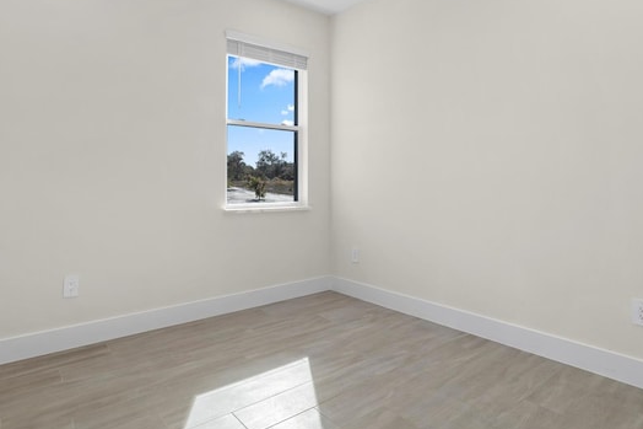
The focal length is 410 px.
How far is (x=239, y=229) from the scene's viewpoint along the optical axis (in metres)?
3.31

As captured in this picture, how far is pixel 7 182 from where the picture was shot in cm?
225

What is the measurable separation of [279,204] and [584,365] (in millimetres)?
2410

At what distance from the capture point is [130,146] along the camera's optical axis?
269 centimetres

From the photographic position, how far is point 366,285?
3.63 meters

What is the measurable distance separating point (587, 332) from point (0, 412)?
9.73ft

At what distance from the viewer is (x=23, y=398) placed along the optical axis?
6.31 feet

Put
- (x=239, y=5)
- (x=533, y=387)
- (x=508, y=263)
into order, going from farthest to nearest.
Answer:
(x=239, y=5), (x=508, y=263), (x=533, y=387)

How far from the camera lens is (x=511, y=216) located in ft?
8.69

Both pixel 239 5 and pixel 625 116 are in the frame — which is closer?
pixel 625 116

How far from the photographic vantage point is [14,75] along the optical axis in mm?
2241

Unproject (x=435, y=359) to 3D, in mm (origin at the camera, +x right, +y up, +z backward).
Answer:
(656, -839, -2446)

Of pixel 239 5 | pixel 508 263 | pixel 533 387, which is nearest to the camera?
pixel 533 387

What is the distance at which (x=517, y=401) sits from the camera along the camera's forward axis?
200cm

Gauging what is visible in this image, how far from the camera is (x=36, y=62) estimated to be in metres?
2.31

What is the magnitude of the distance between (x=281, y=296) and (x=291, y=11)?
251 cm

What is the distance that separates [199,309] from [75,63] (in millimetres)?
1874

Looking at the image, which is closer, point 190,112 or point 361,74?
point 190,112

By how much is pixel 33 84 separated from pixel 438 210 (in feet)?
9.09

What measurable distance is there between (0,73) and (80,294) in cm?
138

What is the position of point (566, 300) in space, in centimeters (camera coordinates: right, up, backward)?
(140, -49, -243)

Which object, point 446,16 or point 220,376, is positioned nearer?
point 220,376

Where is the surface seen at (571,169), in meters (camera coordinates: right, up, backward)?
(1.41, 0.26, -2.36)
